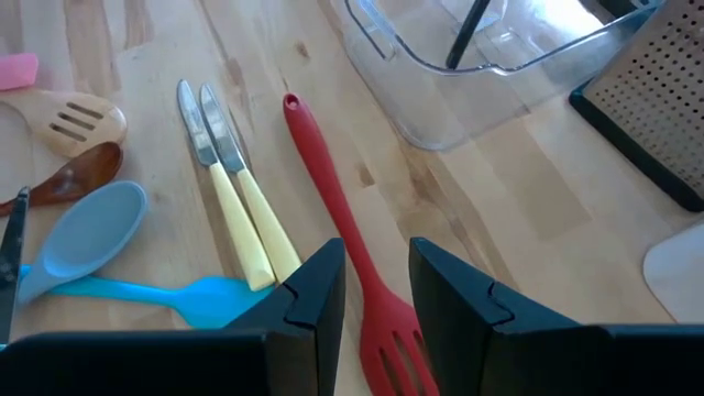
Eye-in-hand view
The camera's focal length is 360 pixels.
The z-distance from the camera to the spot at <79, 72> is 0.35 metres.
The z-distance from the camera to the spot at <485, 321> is 0.06 metres.
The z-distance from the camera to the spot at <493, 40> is 0.33 metres.
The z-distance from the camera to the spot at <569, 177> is 0.27 metres.
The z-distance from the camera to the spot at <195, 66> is 0.34 metres.
